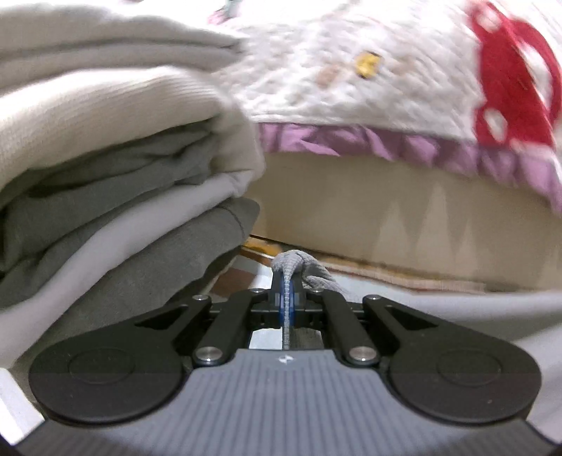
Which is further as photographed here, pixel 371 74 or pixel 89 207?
pixel 371 74

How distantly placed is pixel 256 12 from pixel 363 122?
264 mm

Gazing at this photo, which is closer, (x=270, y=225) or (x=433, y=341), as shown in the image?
(x=433, y=341)

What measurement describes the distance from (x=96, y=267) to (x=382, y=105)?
0.365 m

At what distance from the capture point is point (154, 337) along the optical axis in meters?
0.063

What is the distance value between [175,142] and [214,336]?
0.159 m

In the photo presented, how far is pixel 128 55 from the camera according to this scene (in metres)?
0.116

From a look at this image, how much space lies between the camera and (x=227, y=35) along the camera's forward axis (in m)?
0.169

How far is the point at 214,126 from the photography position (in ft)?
0.712

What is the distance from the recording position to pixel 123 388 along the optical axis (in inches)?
1.66

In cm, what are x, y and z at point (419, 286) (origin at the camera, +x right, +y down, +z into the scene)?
(20.7, 9.8, 35.8)

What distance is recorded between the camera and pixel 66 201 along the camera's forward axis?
0.106 metres

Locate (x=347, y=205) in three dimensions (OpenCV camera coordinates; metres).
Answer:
(0.100, -0.028, 0.411)

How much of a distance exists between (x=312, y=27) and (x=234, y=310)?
39.7cm

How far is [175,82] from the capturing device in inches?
5.57

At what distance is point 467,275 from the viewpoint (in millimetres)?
373

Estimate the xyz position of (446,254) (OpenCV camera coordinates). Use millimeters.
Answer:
(271, 53, 379)

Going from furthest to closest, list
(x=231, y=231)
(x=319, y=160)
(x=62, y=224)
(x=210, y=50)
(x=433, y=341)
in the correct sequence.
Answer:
(x=319, y=160)
(x=231, y=231)
(x=210, y=50)
(x=62, y=224)
(x=433, y=341)

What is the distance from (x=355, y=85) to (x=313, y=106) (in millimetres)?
67

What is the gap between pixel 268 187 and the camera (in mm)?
446

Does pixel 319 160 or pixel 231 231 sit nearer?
pixel 231 231

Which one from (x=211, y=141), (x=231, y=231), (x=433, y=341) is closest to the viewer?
(x=433, y=341)

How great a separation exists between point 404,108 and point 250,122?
0.218 meters
